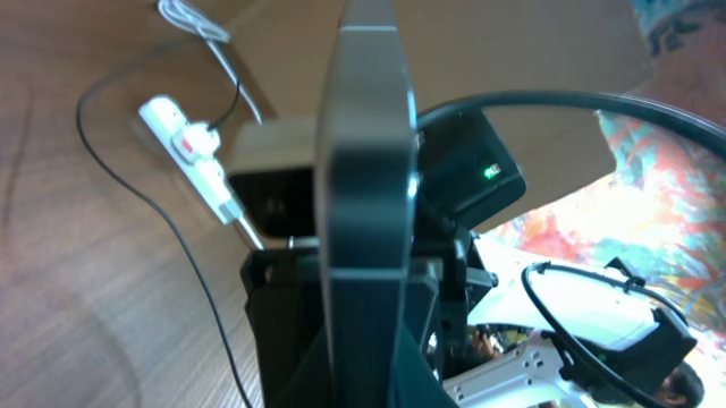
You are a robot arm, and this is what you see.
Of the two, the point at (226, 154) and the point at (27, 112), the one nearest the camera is the point at (27, 112).
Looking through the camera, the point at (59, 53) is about 17.4 inches away.
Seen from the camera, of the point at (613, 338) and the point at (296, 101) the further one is the point at (296, 101).
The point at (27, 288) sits 12.0 inches from the camera.
